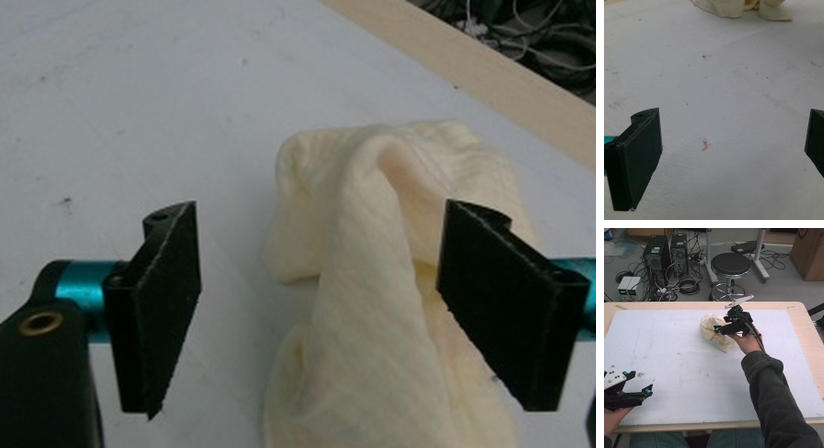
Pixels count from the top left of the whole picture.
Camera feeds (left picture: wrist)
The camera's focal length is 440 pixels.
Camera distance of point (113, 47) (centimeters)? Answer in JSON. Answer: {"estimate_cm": 31.9}
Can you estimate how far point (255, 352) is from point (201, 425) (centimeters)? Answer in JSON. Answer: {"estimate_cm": 3.8}
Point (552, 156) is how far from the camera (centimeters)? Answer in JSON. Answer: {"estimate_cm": 27.3}
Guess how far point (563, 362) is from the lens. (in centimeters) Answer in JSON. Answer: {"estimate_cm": 7.5}
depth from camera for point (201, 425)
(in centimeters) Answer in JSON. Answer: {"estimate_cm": 18.7}
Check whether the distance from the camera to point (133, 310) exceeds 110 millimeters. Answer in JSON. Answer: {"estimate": false}
